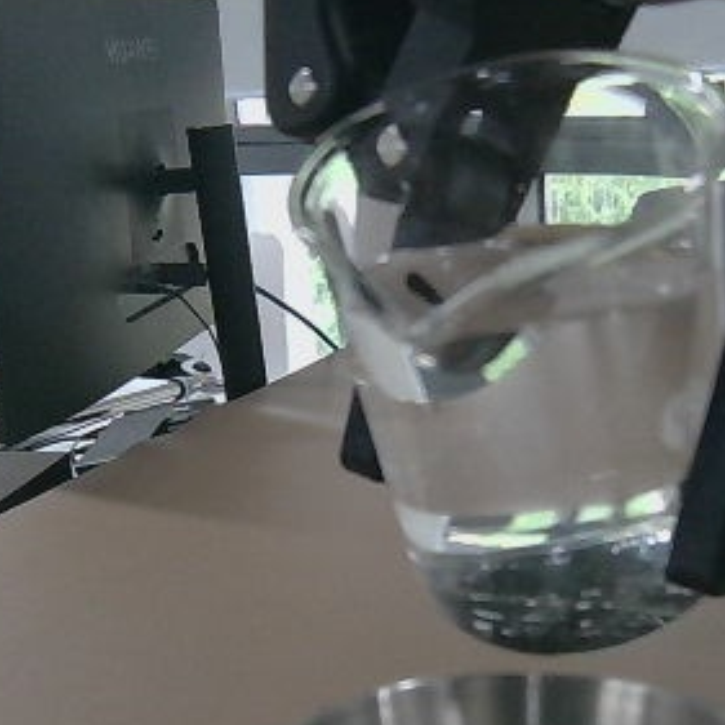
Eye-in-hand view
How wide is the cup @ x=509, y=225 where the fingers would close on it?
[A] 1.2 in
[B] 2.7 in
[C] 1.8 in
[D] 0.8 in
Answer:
[C]
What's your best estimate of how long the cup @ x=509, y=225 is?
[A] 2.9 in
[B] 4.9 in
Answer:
[A]
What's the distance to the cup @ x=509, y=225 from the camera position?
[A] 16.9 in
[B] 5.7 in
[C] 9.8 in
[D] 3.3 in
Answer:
[B]
